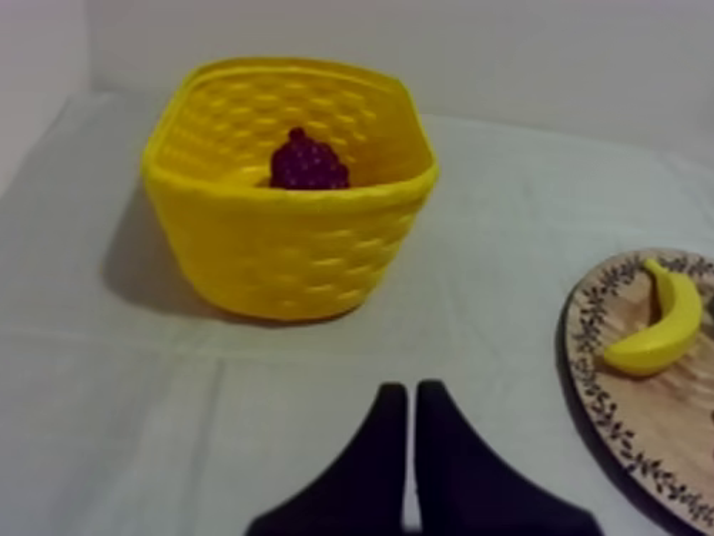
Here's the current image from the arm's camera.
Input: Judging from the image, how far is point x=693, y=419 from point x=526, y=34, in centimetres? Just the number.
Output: 49.5
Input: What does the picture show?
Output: A gripper faces a pale surface with a yellow basket holding a purple bunch of grapes and a round patterned plate holding a banana.
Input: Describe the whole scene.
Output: A yellow basket with a woven texture sits on a pale cloth-covered surface, holding a dark purple bunch of toy grapes. To the right, a toy banana lies on a round plate with a dark leafy border, partly cut off by the edge of the photo. The dark gripper fingers point in from the bottom.
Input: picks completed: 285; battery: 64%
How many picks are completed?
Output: 285 picks
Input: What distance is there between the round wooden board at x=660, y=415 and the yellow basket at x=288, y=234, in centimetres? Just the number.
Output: 28.6
